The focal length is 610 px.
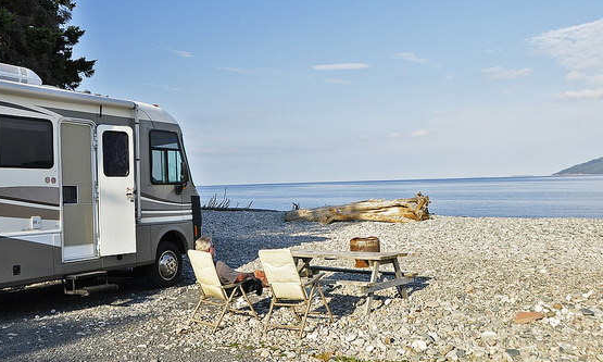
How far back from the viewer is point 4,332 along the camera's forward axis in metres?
7.21

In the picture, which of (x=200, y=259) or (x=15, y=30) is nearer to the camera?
(x=200, y=259)

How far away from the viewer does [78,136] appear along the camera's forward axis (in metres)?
8.70

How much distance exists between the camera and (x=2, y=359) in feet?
19.9

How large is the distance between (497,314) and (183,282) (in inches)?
221

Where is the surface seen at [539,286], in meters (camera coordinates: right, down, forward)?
(3.55, 1.57, 9.00)

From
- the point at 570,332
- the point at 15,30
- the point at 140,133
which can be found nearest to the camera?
the point at 570,332

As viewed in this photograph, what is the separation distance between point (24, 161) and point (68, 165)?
0.69 metres

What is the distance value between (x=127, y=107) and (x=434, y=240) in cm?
916

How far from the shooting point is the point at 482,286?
913 cm

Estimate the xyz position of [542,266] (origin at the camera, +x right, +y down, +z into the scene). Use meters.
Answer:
(4.44, 1.58, 11.09)

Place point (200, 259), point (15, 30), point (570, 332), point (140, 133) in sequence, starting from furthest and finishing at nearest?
1. point (15, 30)
2. point (140, 133)
3. point (200, 259)
4. point (570, 332)

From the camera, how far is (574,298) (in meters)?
7.97

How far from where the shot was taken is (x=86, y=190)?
8.78 m

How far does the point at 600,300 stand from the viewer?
787 cm

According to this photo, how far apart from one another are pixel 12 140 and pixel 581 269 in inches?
374

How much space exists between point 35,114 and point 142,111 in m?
1.93

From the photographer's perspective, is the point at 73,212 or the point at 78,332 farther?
the point at 73,212

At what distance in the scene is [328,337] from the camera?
22.4 feet

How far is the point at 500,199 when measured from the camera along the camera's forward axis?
2298 inches

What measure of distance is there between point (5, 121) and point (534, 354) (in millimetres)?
6756

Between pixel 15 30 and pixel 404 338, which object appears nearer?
pixel 404 338

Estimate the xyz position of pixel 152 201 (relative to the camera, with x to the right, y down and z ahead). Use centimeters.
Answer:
(-239, 33, 979)
